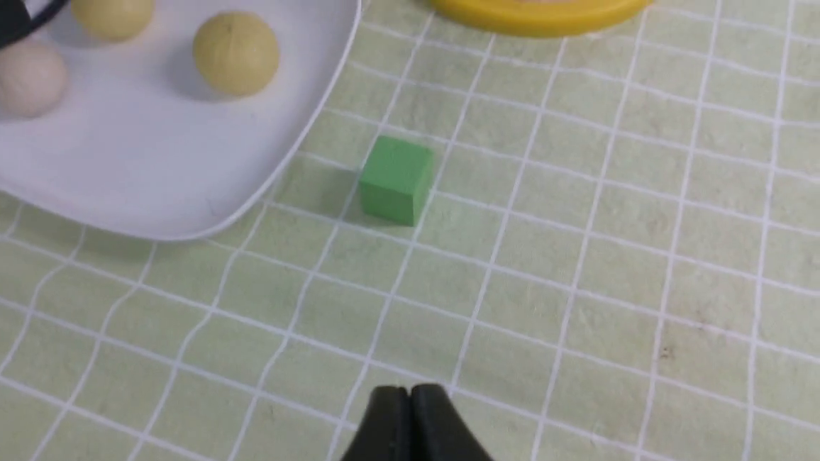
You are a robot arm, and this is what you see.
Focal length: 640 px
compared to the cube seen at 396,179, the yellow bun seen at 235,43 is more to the left in this shot.
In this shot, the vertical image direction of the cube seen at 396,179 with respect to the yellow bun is down.
